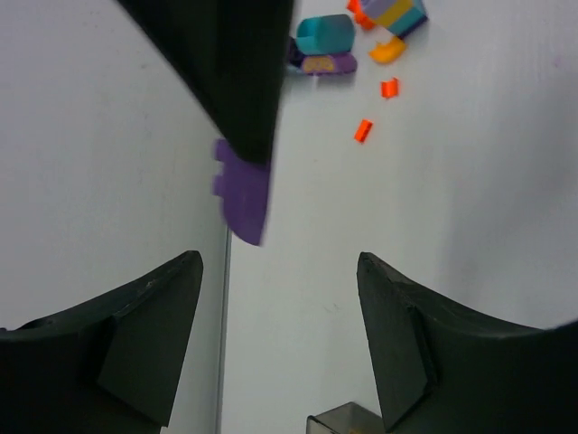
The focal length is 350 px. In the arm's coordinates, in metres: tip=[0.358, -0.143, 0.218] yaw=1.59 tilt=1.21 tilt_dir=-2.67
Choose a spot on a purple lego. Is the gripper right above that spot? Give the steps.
Purple lego: pixel (241, 184)
Going straight down, the gripper lands at: (485, 258)
Error right in the picture ≈ -0.003 m
Error up in the picture ≈ 0.030 m
Picture right, in the arm's axes = (cos(yaw), sin(yaw)) = (cos(1.59), sin(1.59)) = (-0.019, 1.000)
Picture up, in the arm's axes = (-sin(yaw), cos(yaw)) = (-1.000, -0.019)
Move = error right * picture right + error up * picture up = -0.003 * (-0.019, 1.000) + 0.030 * (-1.000, -0.019) = (-0.030, -0.004) m
Target = tip + move = (0.358, -0.143) + (-0.030, -0.004) = (0.328, -0.147) m
Length of the move = sqrt((-0.030)^2 + (-0.004)^2) = 0.030 m
Lined up (within 0.02 m)? 0.030 >= 0.02, so no
